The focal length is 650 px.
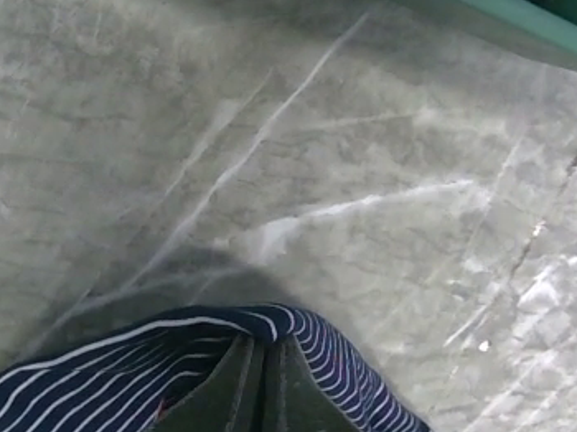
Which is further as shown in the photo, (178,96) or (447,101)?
(447,101)

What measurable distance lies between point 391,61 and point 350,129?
2.5 centimetres

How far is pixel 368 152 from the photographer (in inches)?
8.61

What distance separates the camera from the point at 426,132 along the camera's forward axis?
227mm

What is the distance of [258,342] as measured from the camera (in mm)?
132

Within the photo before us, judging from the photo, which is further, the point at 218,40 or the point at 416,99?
the point at 416,99

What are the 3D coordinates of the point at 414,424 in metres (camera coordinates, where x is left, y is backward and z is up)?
(-0.053, -0.263, -0.087)

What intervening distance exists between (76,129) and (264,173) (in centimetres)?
5.8

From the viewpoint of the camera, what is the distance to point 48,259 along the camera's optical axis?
0.183 metres

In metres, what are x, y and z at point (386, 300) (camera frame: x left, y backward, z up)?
(-0.037, -0.244, -0.032)

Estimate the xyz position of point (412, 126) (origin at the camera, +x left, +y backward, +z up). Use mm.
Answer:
(-43, -223, 30)

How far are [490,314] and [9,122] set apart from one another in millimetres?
200

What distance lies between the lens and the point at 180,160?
0.191 meters

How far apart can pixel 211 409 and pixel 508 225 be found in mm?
196

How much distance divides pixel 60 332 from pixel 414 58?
0.464 feet

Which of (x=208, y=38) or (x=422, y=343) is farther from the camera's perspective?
(x=422, y=343)

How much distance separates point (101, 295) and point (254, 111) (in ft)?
0.236

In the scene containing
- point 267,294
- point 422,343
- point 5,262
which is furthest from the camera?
point 422,343

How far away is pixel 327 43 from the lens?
0.656ft

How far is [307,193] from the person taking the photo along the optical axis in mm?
214

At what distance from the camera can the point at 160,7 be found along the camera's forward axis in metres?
0.176

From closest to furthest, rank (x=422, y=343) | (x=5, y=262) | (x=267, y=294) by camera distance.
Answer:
1. (x=5, y=262)
2. (x=267, y=294)
3. (x=422, y=343)

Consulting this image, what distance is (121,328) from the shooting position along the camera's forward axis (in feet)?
0.650
